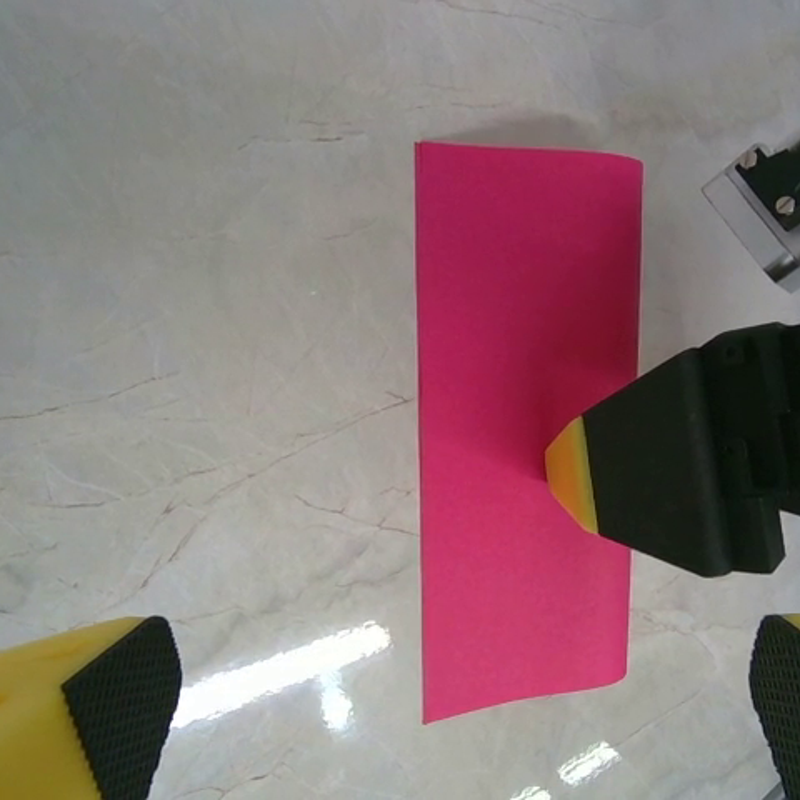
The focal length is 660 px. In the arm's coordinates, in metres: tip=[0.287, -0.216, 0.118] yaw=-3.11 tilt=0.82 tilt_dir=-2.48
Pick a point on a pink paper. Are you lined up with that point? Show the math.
Pink paper: pixel (527, 232)
Spot straight below the gripper: (205, 537)
Error right in the picture ≈ 0.114 m
Error up in the picture ≈ 0.095 m
Picture right, in the arm's axes = (cos(yaw), sin(yaw)) = (cos(-3.11), sin(-3.11)) = (-1.000, -0.032)
Picture up, in the arm's axes = (-sin(yaw), cos(yaw)) = (0.032, -1.000)
Move = error right * picture right + error up * picture up = 0.114 * (-1.000, -0.032) + 0.095 * (0.032, -1.000) = (-0.111, -0.099) m
Goal = tip + move = (0.287, -0.216) + (-0.111, -0.099) = (0.176, -0.315) m
Length of the move = sqrt((-0.111)^2 + (-0.099)^2) = 0.149 m
Lined up (within 0.02 m)? 0.149 >= 0.02, so no
